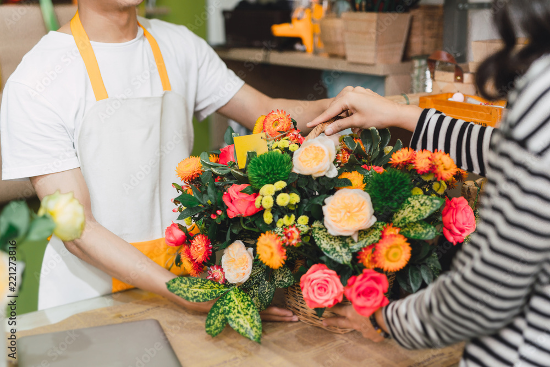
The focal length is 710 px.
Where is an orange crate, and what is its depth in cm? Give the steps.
Position in the image: (466, 108)
Opposite edges: (419, 100), (502, 115)
Span in the image = √((502 − 419)² + (115 − 100)²) = 84 px
Physical span ≈ 19.2 cm
Distance = focal length × physical span ÷ span in the image = 710 × 19.2 ÷ 84 = 162.3 cm
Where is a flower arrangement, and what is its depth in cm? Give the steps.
Position in the image: (311, 223)
Opposite edges: (168, 242), (463, 201)
Span in the image = √((463 − 168)² + (242 − 201)²) = 298 px
Physical span ≈ 50.1 cm
Distance = focal length × physical span ÷ span in the image = 710 × 50.1 ÷ 298 = 119.4 cm
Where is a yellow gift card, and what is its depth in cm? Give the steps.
Position in the image: (249, 146)
Opposite edges: (235, 156), (265, 136)
Span in the image = √((265 − 235)² + (156 − 136)²) = 36 px
Physical span ≈ 6.3 cm
Distance = focal length × physical span ÷ span in the image = 710 × 6.3 ÷ 36 = 124.2 cm
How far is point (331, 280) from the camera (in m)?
1.137
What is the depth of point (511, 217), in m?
0.921
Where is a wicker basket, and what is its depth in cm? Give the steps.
Position in the image: (375, 37)
Opposite edges: (344, 39), (407, 33)
Span in the image = √((407 − 344)² + (39 − 33)²) = 63 px
Physical span ≈ 18.4 cm
Distance = focal length × physical span ÷ span in the image = 710 × 18.4 ÷ 63 = 207.4 cm
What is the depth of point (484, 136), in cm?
129.6
